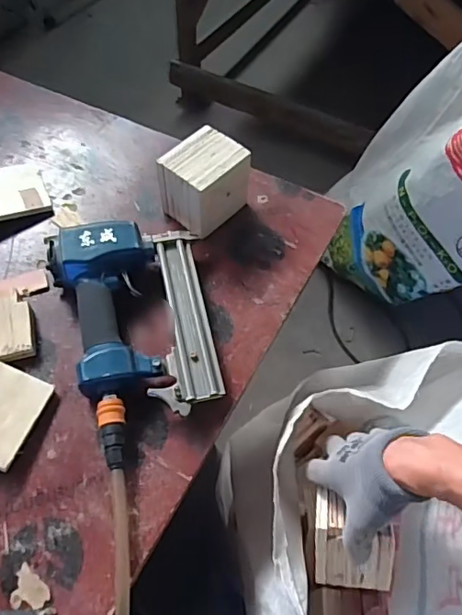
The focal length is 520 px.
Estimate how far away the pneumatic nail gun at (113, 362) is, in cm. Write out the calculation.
Edge pixels: (58, 230), (121, 469)
Actual size ≈ 26.6 cm
Apparent size = √((121 − 58)² + (469 − 230)²) = 247 px
Distance from the camera = focal length × actual size / apparent size = 520 × 26.6 / 247 = 56.0 cm
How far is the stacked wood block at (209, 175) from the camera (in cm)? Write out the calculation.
Edge pixels: (165, 214), (246, 148)
Actual size ≈ 13.3 cm
Apparent size = √((246 − 165)² + (214 − 148)²) = 104 px
Distance from the camera = focal length × actual size / apparent size = 520 × 13.3 / 104 = 66.5 cm
